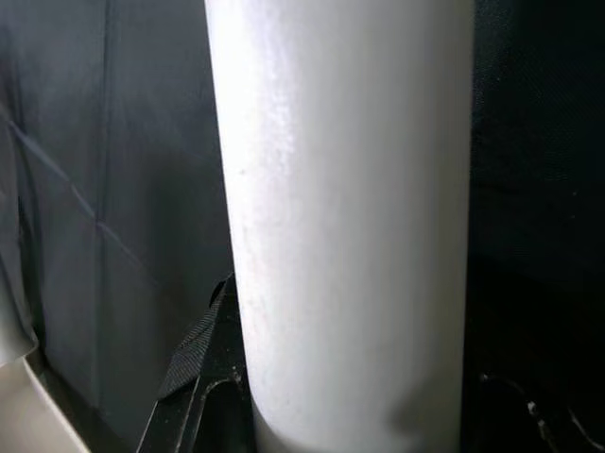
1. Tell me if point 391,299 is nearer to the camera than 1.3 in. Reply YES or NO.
NO.
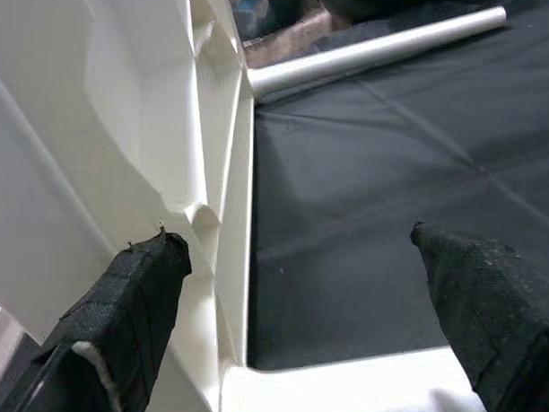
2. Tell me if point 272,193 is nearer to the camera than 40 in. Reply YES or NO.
YES.
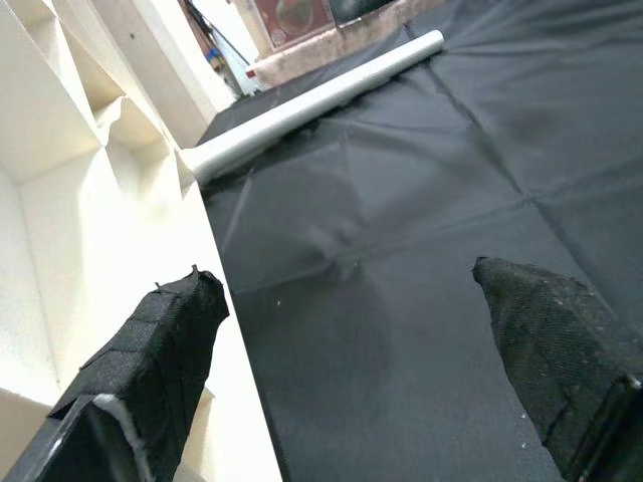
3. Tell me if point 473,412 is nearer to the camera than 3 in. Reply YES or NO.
NO.
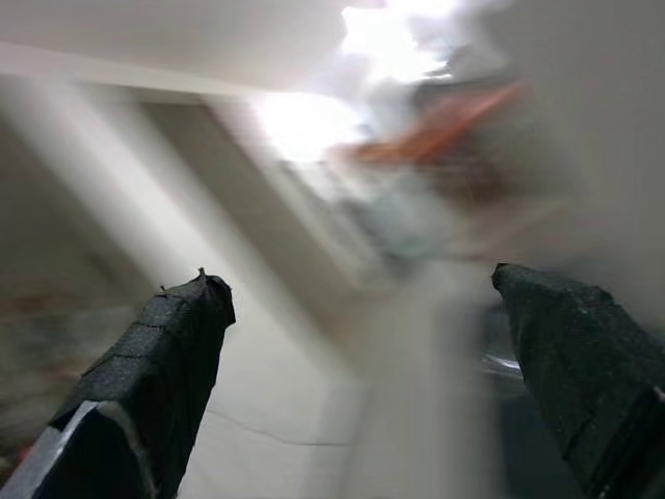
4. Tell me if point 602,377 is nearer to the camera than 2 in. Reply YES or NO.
NO.
